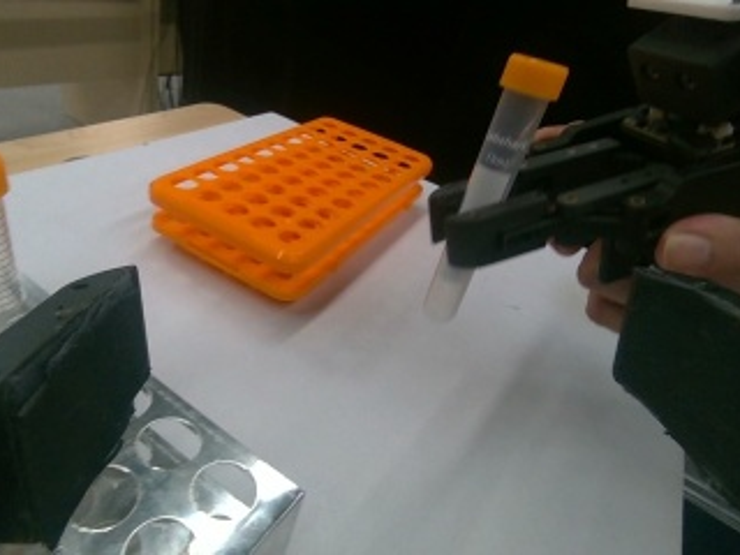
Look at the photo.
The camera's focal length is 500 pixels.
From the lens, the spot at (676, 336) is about 84 mm away.
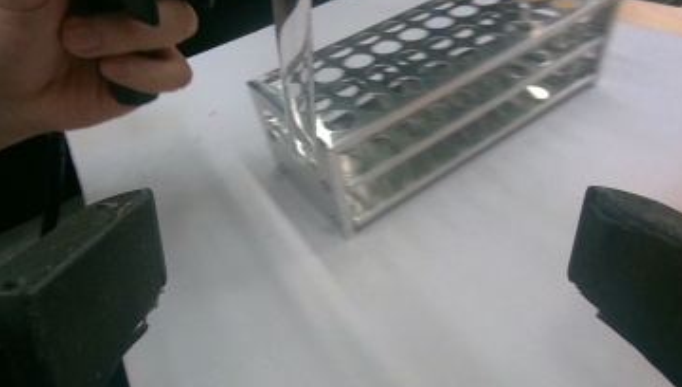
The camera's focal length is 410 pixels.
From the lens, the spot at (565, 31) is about 283 mm away.
